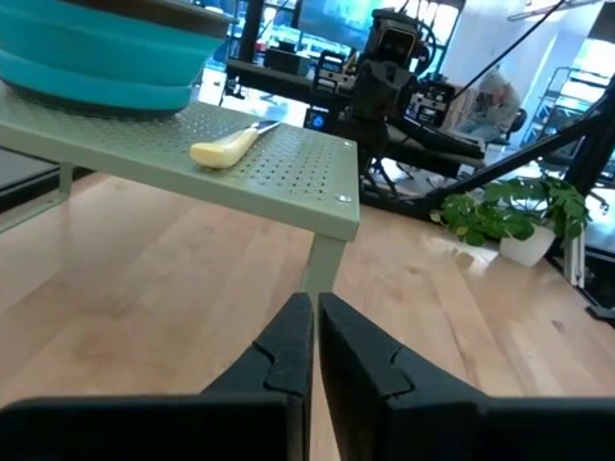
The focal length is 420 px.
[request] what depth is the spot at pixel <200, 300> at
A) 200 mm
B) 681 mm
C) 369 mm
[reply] C)
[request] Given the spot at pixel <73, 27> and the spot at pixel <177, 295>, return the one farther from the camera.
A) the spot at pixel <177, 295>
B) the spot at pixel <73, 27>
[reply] A)
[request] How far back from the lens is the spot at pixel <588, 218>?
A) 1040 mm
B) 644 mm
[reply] B)
